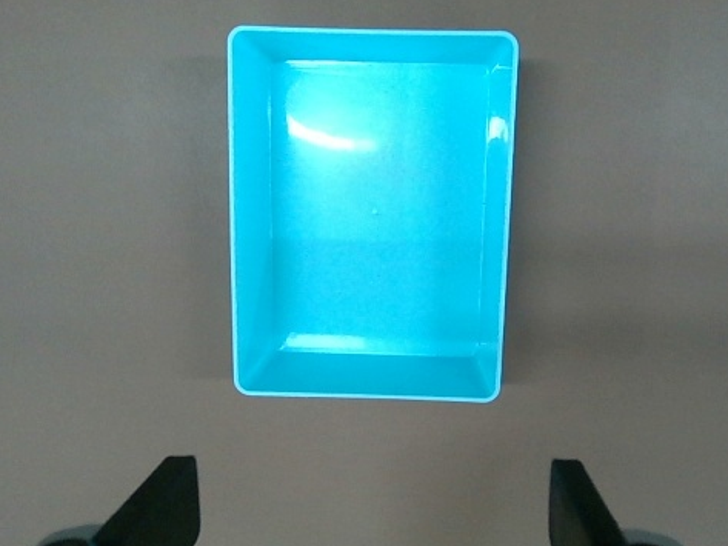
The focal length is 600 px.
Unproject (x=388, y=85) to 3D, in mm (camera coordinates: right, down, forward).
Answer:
(25, -188, 593)

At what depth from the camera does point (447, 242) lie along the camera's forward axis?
615 millimetres

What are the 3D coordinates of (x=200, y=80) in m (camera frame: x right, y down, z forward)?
(-0.162, -0.193, 0.609)

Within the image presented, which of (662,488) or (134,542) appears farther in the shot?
(662,488)

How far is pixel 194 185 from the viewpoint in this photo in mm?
627

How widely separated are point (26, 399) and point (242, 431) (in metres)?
0.24

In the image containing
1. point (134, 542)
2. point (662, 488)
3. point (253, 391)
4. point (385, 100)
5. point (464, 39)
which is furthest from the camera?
point (662, 488)

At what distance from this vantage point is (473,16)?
57.5cm

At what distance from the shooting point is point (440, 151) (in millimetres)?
600

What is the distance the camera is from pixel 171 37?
0.60 m

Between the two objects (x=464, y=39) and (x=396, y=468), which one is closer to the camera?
(x=464, y=39)

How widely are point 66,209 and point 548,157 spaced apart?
50.0 centimetres

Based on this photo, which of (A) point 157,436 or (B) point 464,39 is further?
(A) point 157,436

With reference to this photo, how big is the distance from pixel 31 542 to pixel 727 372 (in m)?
0.80

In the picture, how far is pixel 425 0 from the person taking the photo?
22.72 inches

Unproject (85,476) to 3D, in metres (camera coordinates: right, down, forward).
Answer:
(-0.310, 0.227, 0.692)

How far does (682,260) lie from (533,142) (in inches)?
7.88

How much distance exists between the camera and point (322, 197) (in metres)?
0.62

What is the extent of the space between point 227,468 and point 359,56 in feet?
1.51

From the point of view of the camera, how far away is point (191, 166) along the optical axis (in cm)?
62.4

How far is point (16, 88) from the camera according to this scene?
62.6 cm

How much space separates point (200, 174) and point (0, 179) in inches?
8.23

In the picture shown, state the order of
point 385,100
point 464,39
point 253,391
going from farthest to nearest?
point 385,100 > point 253,391 > point 464,39
